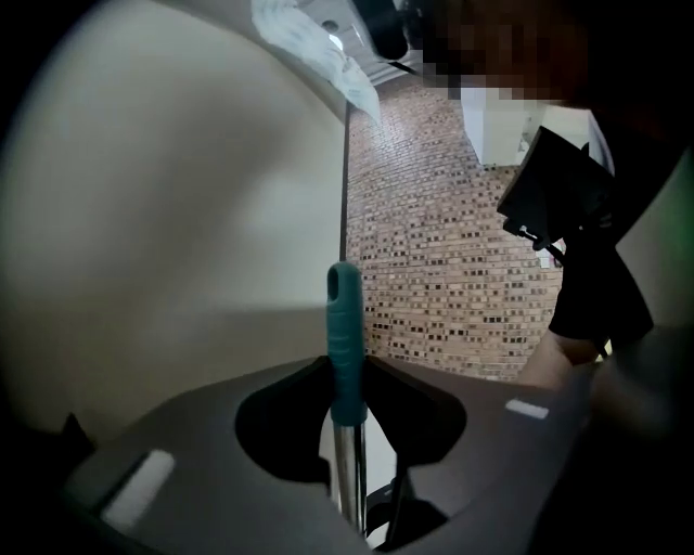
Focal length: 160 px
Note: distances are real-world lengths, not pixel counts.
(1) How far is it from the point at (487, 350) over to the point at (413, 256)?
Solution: 1.14m
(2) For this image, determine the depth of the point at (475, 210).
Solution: 1.31m
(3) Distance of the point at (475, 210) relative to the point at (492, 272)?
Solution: 0.62m
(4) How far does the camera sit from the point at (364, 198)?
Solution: 2.02m
